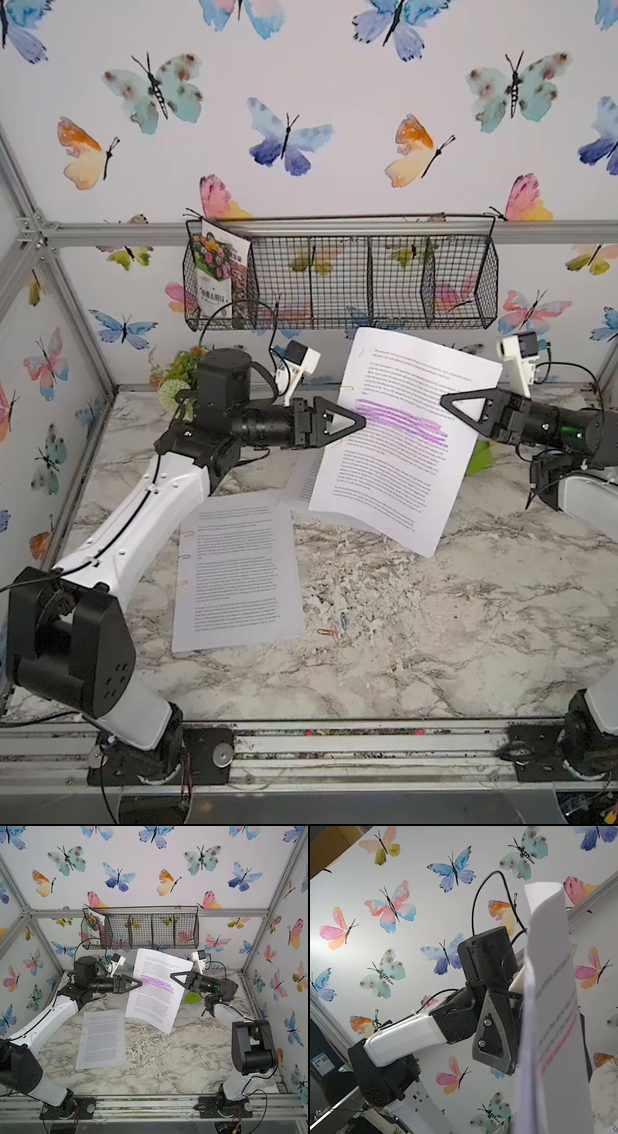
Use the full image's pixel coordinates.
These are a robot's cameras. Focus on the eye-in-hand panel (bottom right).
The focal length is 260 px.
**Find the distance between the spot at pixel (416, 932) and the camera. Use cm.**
86.6 centimetres or so.

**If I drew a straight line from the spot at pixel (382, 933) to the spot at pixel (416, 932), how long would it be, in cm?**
It comes to 10.4 centimetres.

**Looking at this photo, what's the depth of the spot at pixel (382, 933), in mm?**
It's roughly 886 millimetres from the lens.

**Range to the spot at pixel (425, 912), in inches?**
About 33.5 inches from the camera.

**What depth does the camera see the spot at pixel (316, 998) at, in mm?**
It's 933 millimetres away.

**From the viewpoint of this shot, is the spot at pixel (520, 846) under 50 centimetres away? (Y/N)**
N

